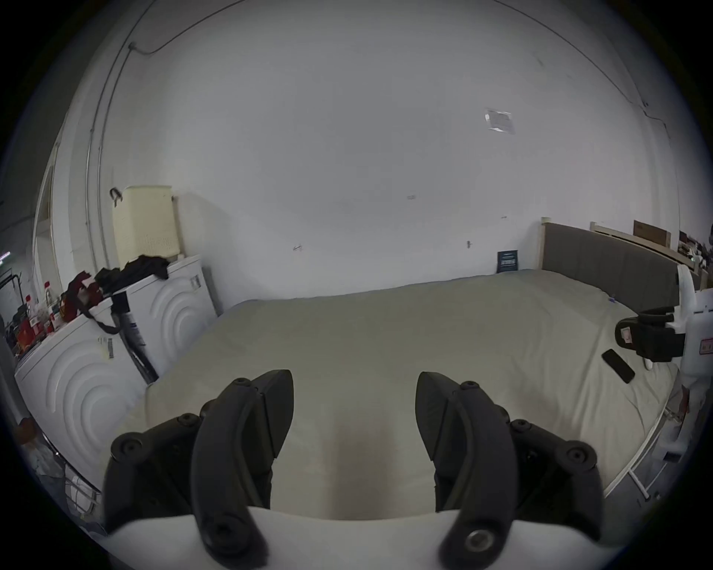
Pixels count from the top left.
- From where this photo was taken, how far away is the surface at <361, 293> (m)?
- ~1.073 m
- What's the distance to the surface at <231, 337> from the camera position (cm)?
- ~74.5 cm
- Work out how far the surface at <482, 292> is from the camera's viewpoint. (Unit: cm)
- ~87.3 cm
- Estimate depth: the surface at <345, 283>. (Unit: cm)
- ~117.2 cm
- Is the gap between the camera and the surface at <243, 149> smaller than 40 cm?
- no
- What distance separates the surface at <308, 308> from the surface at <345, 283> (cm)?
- ~29.2 cm
